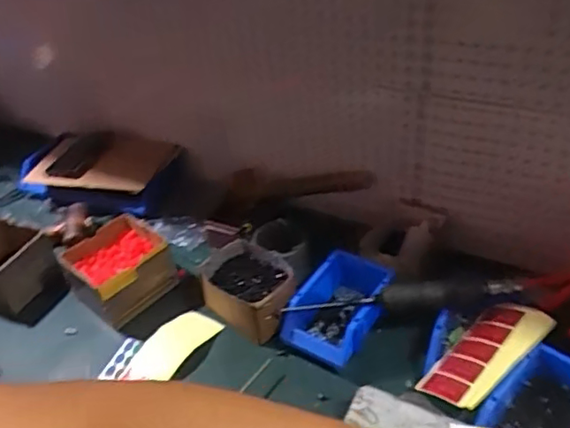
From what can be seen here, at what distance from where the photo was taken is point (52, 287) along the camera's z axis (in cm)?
107.6

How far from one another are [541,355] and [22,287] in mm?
874

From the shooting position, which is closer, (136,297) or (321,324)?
(321,324)

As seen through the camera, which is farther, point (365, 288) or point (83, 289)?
point (83, 289)

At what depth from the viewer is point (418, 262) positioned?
978 millimetres

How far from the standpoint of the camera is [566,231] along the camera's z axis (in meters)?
0.944

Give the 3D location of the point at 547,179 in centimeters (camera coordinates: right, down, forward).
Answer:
(40.7, -5.3, 91.5)

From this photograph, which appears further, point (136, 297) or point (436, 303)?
point (136, 297)

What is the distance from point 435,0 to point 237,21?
375mm

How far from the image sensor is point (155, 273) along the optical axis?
1050mm

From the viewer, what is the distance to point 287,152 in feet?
3.733

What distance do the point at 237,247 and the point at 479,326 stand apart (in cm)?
41.4

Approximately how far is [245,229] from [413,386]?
413 mm

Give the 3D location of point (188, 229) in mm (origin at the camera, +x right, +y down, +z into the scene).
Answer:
(-191, 31, 1169)

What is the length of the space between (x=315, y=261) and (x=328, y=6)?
418mm

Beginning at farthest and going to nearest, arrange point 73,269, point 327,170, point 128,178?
point 128,178 > point 327,170 > point 73,269

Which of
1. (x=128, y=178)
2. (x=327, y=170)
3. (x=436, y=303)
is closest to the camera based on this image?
(x=436, y=303)

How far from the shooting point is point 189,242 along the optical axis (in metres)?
1.166

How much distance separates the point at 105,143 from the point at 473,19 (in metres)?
0.815

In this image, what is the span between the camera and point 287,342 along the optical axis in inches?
36.96

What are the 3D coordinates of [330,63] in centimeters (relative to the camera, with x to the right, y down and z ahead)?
(7.8, -25.5, 99.7)

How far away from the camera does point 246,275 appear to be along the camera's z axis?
100.2cm

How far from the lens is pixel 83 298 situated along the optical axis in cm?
108.1
